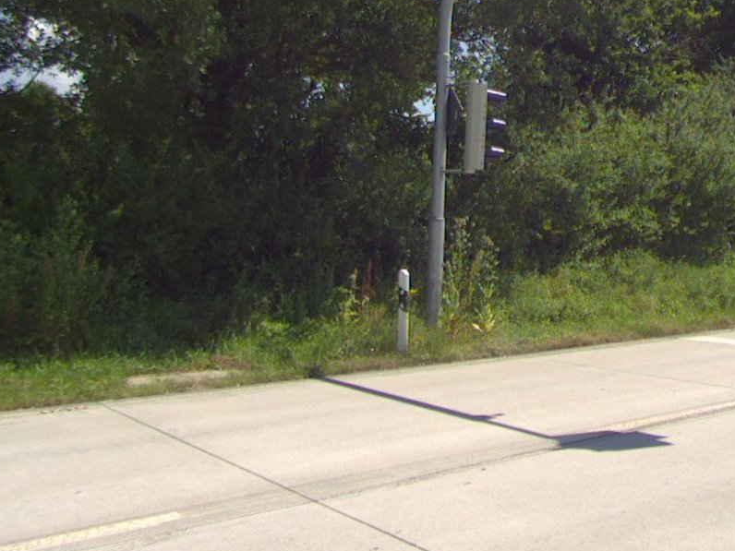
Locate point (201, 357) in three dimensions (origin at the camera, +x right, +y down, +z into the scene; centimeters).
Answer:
(-183, 88, 1081)

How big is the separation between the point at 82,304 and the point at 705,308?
37.4ft

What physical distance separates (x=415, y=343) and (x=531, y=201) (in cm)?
663

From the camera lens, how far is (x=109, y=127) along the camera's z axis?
15862mm

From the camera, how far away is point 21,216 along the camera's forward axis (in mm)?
12751

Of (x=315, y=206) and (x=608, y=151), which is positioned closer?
(x=315, y=206)

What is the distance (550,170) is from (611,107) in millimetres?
3125

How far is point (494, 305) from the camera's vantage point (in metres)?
14.9

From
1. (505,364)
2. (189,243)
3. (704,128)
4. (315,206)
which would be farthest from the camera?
(704,128)

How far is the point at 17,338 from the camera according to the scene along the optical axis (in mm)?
11452

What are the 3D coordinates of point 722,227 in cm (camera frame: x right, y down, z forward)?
(852, -108, 2107)

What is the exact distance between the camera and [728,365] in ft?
32.4

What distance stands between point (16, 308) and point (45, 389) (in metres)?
2.94

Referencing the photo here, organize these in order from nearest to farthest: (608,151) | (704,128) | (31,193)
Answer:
(31,193), (608,151), (704,128)

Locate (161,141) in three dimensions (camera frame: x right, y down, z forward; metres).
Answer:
(-2.82, -1.81, 13.17)

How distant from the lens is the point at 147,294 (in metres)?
13.2

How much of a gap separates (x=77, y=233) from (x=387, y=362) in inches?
168

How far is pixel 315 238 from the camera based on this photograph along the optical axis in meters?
14.5

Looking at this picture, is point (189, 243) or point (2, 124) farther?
point (2, 124)

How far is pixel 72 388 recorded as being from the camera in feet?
29.6

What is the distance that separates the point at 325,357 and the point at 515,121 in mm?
10765

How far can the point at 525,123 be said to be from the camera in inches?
688

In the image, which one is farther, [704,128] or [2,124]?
[704,128]
